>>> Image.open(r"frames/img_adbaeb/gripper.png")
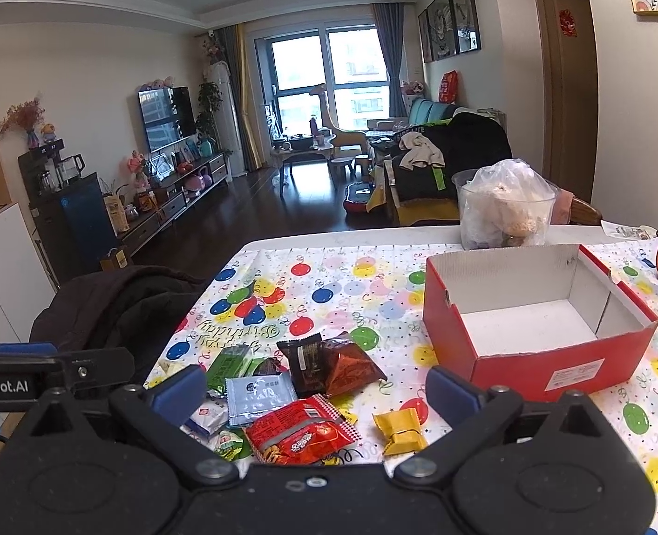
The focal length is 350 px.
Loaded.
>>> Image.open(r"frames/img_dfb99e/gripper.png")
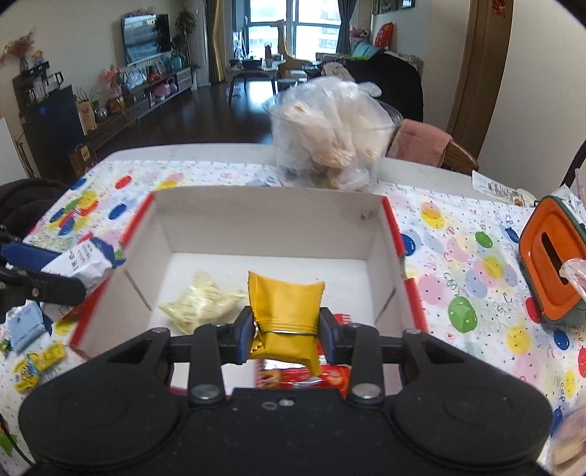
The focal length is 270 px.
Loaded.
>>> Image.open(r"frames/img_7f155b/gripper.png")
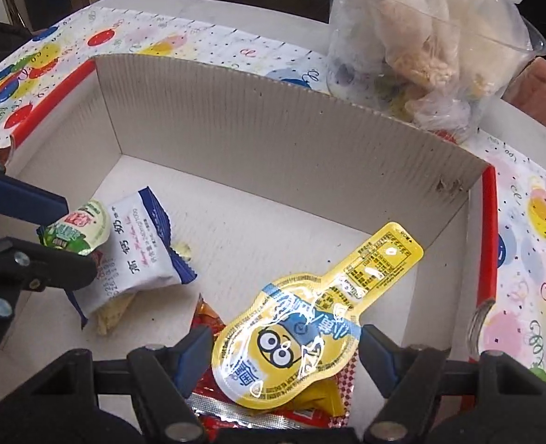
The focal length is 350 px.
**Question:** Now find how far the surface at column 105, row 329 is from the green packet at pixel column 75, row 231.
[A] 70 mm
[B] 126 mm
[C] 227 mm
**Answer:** A

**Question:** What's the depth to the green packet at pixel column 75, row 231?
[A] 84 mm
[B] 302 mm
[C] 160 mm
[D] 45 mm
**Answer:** C

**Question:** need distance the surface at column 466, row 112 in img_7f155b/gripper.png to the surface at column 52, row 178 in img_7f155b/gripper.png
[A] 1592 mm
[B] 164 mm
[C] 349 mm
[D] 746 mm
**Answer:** C

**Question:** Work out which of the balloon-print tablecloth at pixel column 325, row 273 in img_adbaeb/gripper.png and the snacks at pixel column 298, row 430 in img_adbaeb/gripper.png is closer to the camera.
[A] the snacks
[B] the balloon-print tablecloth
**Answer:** A

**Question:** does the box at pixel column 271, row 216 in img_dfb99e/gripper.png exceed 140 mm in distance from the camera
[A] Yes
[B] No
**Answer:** A

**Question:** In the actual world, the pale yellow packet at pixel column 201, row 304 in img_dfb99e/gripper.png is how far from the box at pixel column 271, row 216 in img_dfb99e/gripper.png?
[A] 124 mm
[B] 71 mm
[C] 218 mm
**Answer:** A

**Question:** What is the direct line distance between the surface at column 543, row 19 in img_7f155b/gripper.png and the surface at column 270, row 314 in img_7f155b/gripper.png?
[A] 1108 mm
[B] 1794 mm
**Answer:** B

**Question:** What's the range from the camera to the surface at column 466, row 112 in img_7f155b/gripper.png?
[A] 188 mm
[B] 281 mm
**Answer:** B

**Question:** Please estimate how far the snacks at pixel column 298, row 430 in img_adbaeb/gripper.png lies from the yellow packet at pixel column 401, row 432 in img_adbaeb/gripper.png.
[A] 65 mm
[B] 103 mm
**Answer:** B

